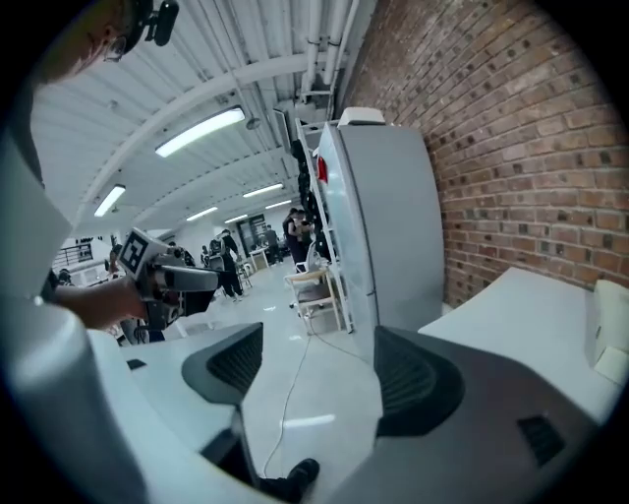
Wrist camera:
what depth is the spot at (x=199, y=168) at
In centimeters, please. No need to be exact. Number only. 232
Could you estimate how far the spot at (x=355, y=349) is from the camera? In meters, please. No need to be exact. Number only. 1.11
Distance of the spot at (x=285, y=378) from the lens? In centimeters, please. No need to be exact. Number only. 95
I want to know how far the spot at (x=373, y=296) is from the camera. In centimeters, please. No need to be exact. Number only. 71
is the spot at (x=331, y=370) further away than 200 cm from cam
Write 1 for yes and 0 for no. 0
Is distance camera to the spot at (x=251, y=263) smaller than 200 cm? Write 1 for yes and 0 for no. 0
